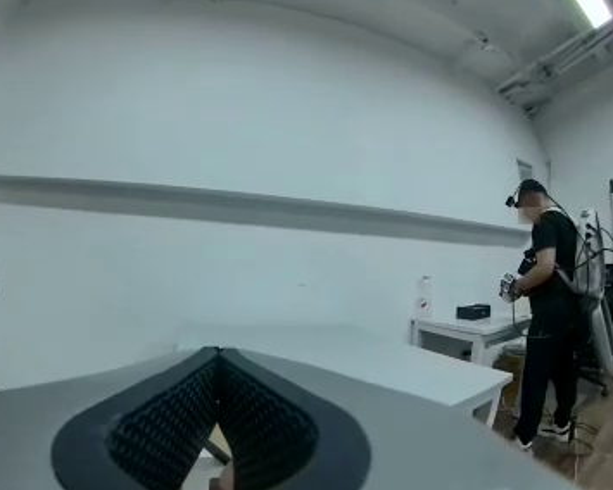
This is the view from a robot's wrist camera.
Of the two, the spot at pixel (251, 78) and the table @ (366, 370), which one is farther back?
the spot at pixel (251, 78)
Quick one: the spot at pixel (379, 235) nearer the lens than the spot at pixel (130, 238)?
no
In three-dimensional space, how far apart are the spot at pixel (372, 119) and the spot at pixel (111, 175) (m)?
about 1.66 metres
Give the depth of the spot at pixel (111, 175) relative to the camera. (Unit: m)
about 1.06 metres
